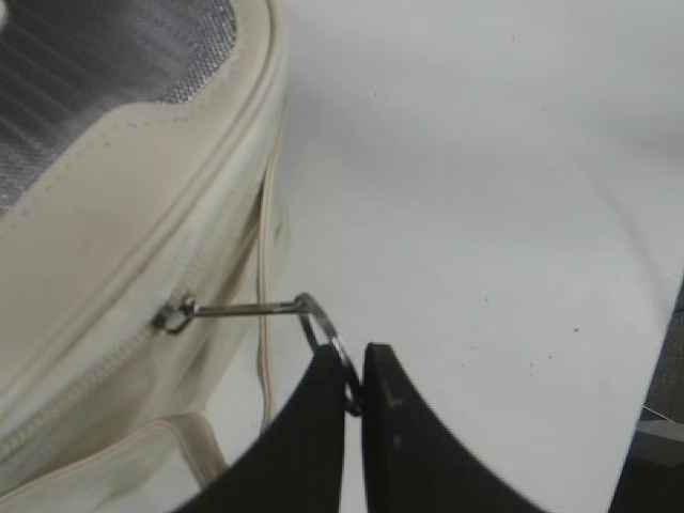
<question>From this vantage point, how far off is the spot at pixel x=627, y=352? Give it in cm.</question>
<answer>~21.5 cm</answer>
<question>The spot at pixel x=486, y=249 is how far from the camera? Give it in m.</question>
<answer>~0.233 m</answer>
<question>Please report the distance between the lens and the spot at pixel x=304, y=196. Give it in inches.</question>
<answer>~9.5 in</answer>
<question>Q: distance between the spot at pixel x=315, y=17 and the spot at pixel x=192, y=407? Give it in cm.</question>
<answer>~21.1 cm</answer>
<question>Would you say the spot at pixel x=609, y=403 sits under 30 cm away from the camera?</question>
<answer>yes</answer>
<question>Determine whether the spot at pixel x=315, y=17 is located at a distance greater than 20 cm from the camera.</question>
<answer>yes</answer>
